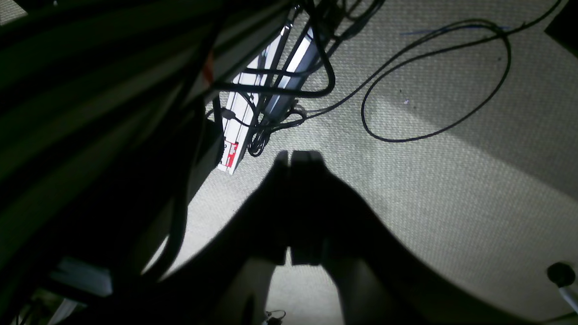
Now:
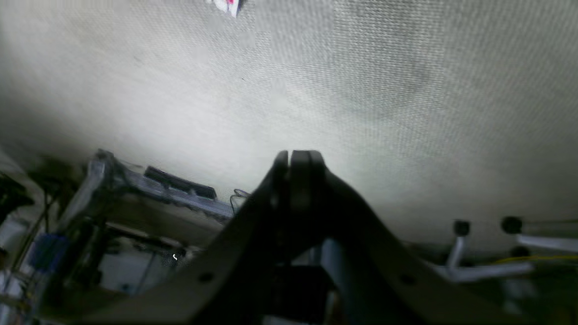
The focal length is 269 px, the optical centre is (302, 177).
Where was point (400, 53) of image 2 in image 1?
[361, 193]
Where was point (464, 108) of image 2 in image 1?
[420, 230]
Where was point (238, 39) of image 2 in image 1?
[233, 185]
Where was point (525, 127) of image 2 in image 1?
[473, 243]
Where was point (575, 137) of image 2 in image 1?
[515, 249]
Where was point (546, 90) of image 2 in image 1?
[478, 216]
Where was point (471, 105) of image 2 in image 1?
[424, 227]
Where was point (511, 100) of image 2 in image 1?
[454, 223]
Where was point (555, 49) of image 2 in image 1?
[473, 189]
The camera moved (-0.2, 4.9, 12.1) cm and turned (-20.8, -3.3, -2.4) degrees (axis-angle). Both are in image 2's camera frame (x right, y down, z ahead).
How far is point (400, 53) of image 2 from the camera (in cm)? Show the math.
Match in image 1: (361, 193)
Lens distortion: small
With the camera's turn undone = (361, 193) rotated by (20.8, 3.3, 2.4) degrees = (382, 95)
Disparity in y = 95 - 53 = 42 px
Pixels from centre = 95 - 177 = -82 px
Depth = (focal length * move down - pixels from centre * move ahead) / disparity = (269 * 4.9 - (-82) * 12.1) / 42 = (1318.1 - (-992.2)) / 42 = 2310.3 / 42 = 55.0 cm
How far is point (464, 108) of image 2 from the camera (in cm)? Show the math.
Match in image 1: (420, 230)
Lens distortion: small
With the camera's turn undone = (420, 230) rotated by (20.8, 3.3, 2.4) degrees = (438, 137)
Disparity in y = 137 - 108 = 29 px
Pixels from centre = 137 - 177 = -40 px
Depth = (focal length * move down - pixels from centre * move ahead) / disparity = (269 * 4.9 - (-40) * 12.1) / 29 = (1318.1 - (-484)) / 29 = 1802.1 / 29 = 62.1 cm
